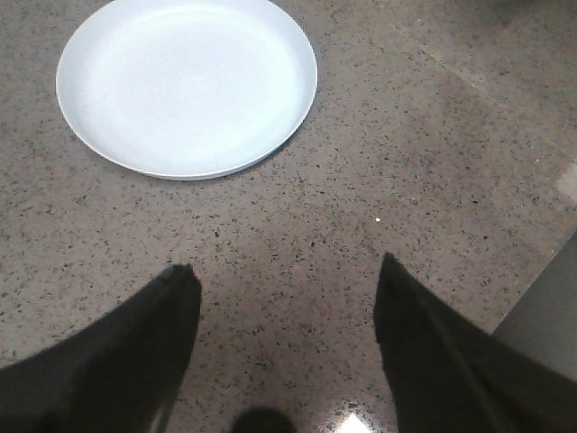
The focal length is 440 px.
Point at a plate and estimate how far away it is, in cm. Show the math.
Location: (178, 89)
Edges: (57, 89), (315, 89)
Size in pixels = 315 − 57 = 258 px
True size ≈ 18.1 cm
Distance = focal length × true size ÷ size in pixels = 440 × 18.1 ÷ 258 = 30.9 cm
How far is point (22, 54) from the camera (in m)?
0.346
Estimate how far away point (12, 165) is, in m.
0.299
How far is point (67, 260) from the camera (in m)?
0.271
